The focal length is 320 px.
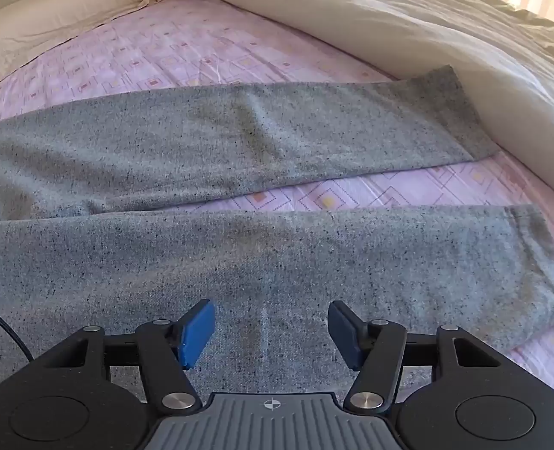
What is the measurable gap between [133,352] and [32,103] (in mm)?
460

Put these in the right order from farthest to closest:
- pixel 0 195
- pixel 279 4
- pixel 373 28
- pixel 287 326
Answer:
pixel 279 4, pixel 373 28, pixel 0 195, pixel 287 326

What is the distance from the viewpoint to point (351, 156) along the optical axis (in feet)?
0.907

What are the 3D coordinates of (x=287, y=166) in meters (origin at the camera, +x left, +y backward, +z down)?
(-0.009, -0.262, -0.049)

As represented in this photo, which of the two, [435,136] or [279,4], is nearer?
[435,136]

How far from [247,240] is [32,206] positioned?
19.3 centimetres

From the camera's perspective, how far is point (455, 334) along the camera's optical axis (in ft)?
0.260

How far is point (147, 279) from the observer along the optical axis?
196 mm

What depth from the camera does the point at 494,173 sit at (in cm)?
28.5

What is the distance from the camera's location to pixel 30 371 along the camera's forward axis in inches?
2.16

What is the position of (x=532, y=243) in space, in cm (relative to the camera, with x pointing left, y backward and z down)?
(-23.5, -22.3, 1.5)

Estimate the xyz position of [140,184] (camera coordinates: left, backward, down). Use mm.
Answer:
(113, -246, -34)

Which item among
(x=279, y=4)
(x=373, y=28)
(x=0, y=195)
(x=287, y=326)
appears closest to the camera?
(x=287, y=326)

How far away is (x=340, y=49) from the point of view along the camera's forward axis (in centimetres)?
42.0

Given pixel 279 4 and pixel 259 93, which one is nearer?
pixel 259 93

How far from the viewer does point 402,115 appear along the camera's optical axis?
1.049ft

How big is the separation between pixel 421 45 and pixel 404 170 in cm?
20.4

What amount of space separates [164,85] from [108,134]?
105 mm

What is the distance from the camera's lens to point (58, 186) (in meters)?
0.249

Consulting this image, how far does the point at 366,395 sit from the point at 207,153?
0.814 feet

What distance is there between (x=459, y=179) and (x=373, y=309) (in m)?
0.171

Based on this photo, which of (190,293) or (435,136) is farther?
(435,136)

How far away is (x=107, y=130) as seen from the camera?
29.1 centimetres
